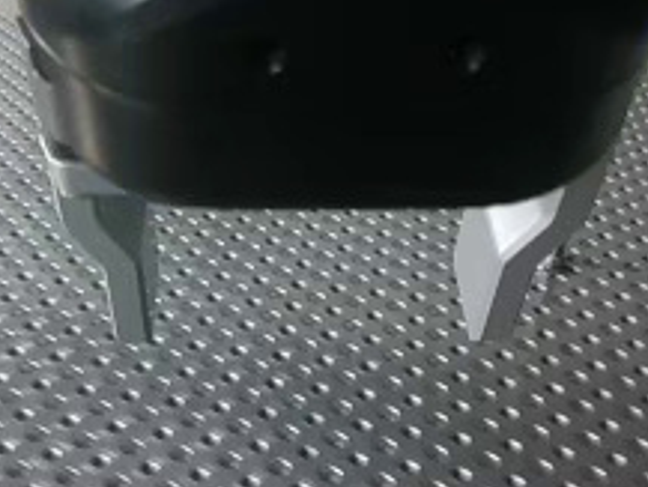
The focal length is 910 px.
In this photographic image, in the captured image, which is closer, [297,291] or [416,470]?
[416,470]

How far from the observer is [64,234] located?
0.493 metres

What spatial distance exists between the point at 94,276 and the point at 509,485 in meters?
0.229

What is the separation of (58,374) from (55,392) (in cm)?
1.2

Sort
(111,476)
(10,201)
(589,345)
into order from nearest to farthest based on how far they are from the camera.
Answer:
(111,476) < (589,345) < (10,201)

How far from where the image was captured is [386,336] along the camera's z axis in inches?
16.92

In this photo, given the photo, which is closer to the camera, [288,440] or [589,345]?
[288,440]

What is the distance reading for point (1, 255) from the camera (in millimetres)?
472

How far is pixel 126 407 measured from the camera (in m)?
0.373

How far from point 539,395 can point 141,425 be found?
0.561ft

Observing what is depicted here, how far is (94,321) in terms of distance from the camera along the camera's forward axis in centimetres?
42.5

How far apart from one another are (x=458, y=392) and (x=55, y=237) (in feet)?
0.775

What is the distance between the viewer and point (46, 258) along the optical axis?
18.54 inches

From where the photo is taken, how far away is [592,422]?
0.387 m

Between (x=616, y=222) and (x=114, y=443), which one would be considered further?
(x=616, y=222)

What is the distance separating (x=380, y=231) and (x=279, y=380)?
143 mm

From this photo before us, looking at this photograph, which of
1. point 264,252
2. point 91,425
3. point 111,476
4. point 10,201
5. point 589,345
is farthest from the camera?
point 10,201

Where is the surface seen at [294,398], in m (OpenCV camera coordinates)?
(-0.013, 0.067, 0.389)

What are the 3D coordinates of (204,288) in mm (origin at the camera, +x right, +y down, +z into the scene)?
(-60, 23, 454)

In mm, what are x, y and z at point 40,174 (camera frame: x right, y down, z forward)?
(-175, -43, 551)

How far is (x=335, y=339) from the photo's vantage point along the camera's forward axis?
0.425m

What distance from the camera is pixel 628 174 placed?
0.592 meters

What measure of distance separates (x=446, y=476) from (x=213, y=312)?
143 millimetres
